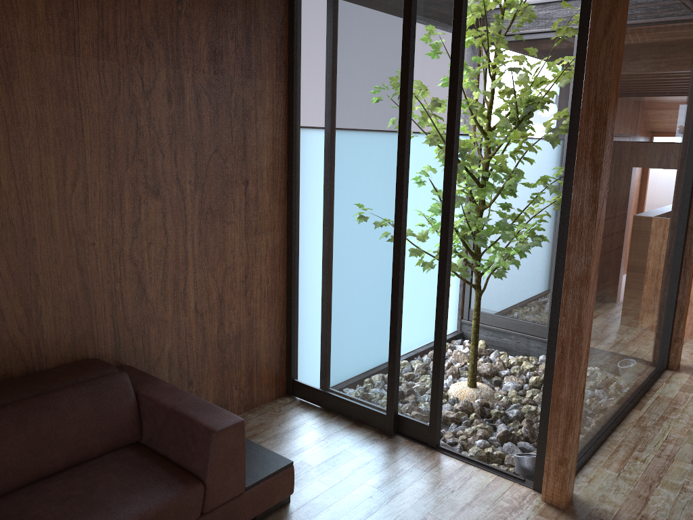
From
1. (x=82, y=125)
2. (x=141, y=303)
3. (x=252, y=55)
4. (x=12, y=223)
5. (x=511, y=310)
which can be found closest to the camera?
(x=12, y=223)

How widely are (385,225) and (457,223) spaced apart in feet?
2.64

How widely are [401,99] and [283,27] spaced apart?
0.82 metres

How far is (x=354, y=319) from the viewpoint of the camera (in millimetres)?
3118

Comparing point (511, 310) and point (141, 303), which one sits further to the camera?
point (511, 310)

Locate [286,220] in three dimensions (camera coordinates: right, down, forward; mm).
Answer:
(-384, -237, 3305)

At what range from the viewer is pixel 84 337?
8.18 feet

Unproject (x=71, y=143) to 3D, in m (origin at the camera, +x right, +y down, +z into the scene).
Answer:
(-1.11, -0.47, 2.33)

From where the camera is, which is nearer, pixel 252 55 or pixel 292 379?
pixel 252 55

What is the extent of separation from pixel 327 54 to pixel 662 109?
5.70 feet

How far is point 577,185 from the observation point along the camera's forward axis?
2.27 meters

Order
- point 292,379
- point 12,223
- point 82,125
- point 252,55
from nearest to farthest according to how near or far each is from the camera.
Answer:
point 12,223 < point 82,125 < point 252,55 < point 292,379

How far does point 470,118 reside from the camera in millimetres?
3523

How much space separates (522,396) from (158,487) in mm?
2646

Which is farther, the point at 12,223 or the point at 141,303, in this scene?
the point at 141,303

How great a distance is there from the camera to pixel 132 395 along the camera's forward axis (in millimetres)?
2344

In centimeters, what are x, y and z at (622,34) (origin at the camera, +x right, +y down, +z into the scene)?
(95, -82, 215)

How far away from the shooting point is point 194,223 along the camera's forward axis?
2.84m

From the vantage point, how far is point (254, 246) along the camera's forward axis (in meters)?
3.15

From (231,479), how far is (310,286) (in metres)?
1.31

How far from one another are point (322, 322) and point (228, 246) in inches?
26.2

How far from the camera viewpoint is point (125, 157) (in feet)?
8.25

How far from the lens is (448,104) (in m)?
2.64
